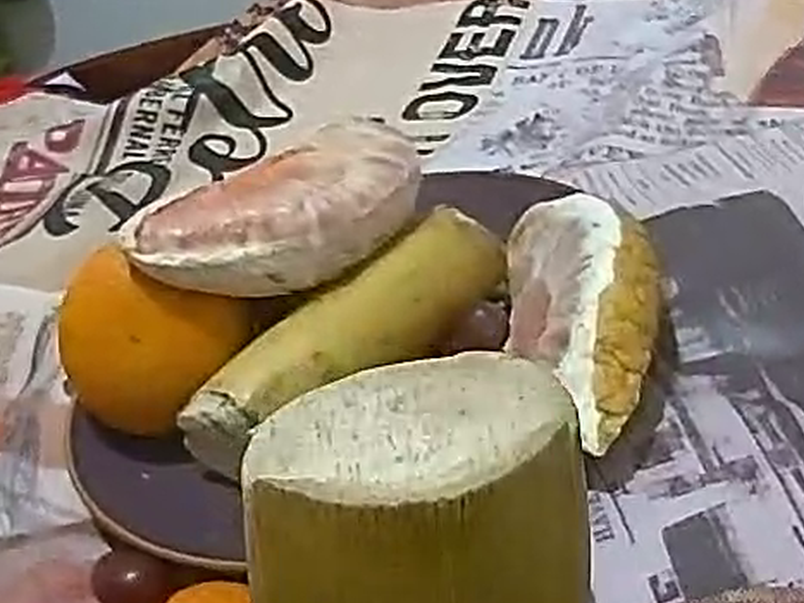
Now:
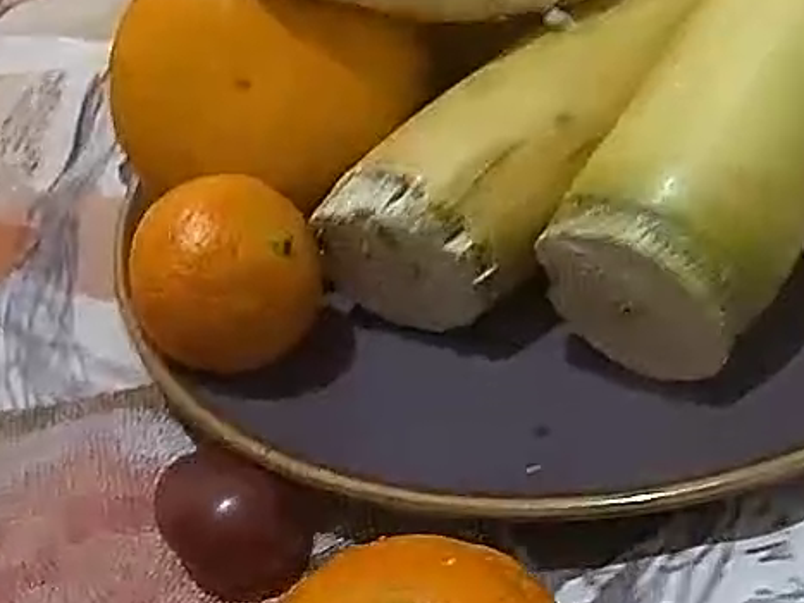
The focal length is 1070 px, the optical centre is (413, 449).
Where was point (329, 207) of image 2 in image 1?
[187, 411]
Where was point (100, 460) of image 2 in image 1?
[59, 563]
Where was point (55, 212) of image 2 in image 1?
[23, 413]
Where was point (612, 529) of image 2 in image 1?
hidden
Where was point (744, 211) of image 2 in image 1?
hidden
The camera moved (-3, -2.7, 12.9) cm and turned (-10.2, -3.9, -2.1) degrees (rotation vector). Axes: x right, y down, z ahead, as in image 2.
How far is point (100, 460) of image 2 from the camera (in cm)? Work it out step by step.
In image 1: (59, 563)
Lens distortion: too large to triangulate
Depth by eye ≈ 18.9 cm
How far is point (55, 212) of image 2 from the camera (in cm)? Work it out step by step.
In image 1: (23, 413)
Lens distortion: too large to triangulate
Depth by eye ≈ 24.2 cm
